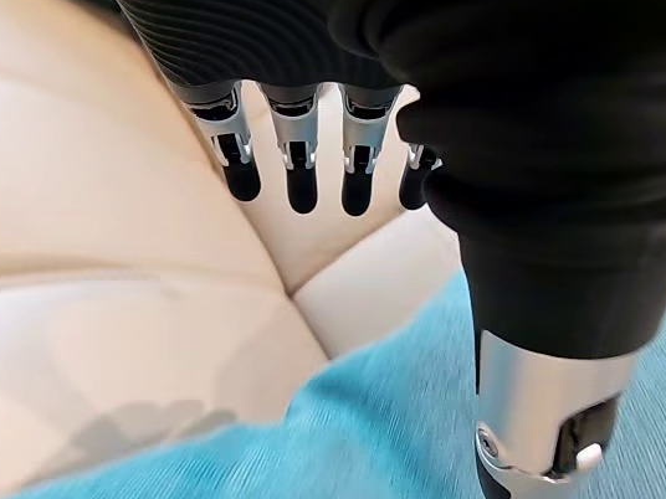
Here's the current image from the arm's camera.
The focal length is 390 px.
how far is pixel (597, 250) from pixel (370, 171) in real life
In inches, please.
Looks like 5.4 inches.
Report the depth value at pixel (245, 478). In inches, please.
Looks like 4.8 inches.
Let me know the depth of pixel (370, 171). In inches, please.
I'd say 7.1 inches.
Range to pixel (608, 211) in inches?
1.9 inches, roughly.
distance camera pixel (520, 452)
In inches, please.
2.7 inches.
